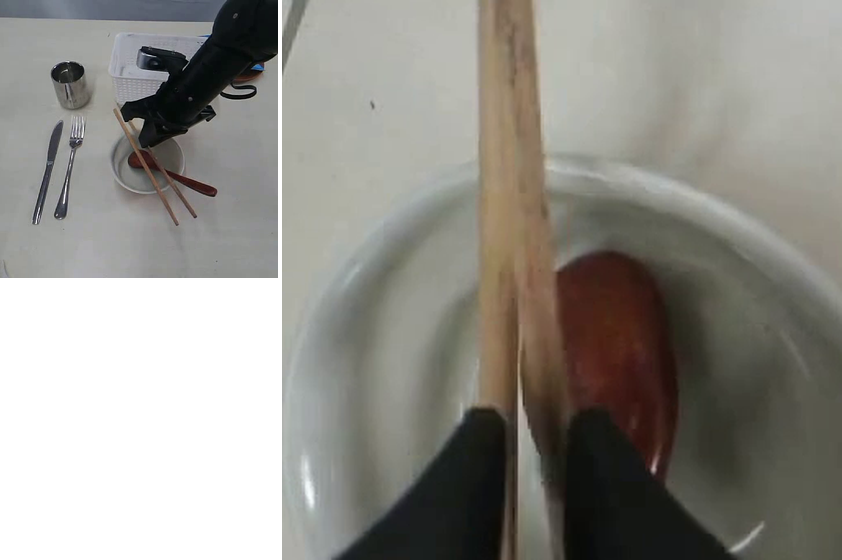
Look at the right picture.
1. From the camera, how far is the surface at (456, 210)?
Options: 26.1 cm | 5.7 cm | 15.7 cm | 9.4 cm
15.7 cm
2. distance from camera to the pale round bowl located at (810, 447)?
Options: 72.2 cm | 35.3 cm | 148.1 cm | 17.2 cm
17.2 cm
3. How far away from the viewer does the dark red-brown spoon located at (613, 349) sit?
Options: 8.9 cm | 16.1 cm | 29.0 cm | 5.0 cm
16.1 cm
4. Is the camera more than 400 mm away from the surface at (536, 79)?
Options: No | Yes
No
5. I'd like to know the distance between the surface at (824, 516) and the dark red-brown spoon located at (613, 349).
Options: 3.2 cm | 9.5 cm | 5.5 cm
5.5 cm
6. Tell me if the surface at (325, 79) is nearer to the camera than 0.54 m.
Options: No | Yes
Yes
